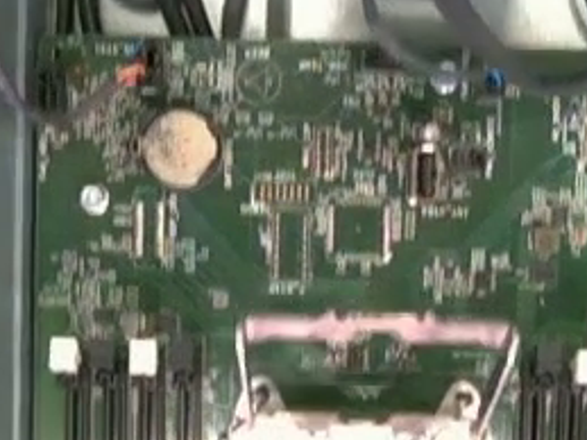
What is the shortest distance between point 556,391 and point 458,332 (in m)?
0.032

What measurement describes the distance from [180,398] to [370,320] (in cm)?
5.7

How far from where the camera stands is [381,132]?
24.8cm

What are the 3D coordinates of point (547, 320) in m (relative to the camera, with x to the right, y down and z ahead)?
(0.071, 0.028, 0.248)

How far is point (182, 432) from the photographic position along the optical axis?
0.818ft

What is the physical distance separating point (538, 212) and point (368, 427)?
7.6cm

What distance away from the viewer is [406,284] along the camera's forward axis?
0.817ft

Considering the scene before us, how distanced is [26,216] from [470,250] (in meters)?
0.123

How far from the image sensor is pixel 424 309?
249 millimetres

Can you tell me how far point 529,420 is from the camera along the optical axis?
0.808 feet

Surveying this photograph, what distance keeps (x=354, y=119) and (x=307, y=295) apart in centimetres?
5.1

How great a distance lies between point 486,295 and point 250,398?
0.072 meters

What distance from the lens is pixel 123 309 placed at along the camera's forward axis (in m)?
0.251

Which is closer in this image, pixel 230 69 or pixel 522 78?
pixel 522 78

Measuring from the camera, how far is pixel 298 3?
0.262 meters

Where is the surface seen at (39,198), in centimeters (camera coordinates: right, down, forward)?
(-7.0, -0.6, 25.1)

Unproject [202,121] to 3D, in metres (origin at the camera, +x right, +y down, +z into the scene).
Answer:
(-0.024, -0.026, 0.242)

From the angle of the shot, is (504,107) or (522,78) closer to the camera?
(522,78)

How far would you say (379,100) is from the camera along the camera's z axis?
24.8cm

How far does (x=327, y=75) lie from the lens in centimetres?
24.8

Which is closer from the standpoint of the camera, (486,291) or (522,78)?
(522,78)
